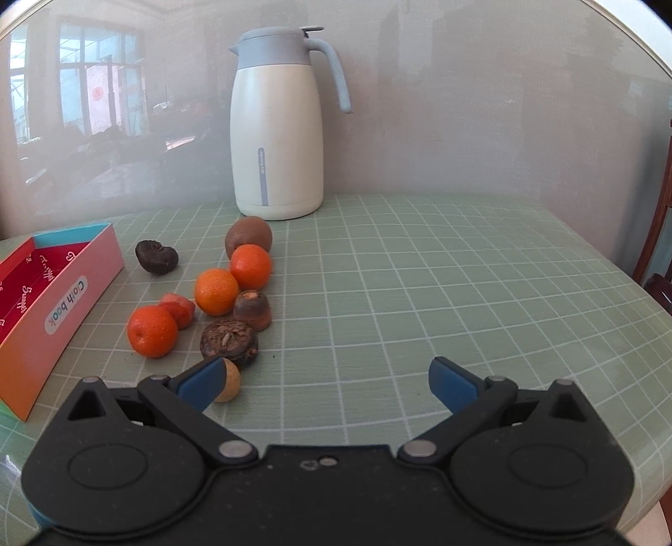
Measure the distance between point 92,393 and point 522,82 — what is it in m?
0.679

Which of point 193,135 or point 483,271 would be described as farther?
point 193,135

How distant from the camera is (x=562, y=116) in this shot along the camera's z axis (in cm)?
43.6

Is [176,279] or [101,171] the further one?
[101,171]

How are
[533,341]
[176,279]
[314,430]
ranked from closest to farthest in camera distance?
[314,430] → [533,341] → [176,279]

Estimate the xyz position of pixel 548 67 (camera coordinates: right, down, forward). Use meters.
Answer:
(0.427, -0.424, 0.380)

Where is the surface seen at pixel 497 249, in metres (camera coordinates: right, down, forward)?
(0.208, -0.044, 0.346)

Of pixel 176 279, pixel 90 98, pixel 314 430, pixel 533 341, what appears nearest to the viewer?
pixel 314 430

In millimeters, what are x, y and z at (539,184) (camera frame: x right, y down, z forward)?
(436, -209, 517)

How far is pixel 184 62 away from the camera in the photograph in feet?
1.210

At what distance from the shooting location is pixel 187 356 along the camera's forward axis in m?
0.210

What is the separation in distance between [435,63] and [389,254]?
35.4 centimetres

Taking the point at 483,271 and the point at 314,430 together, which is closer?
the point at 314,430

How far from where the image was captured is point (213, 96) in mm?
409

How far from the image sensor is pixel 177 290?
0.280 metres

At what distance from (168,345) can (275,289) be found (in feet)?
0.365

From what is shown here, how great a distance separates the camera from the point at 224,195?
19.75 inches

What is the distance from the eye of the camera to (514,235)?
0.384m

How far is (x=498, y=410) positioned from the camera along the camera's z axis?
0.224ft

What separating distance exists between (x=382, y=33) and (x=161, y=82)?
36.6cm

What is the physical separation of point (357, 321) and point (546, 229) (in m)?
0.380

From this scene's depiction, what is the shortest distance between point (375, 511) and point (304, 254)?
11.82 inches

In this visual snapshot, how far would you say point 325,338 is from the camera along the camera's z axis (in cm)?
23.0
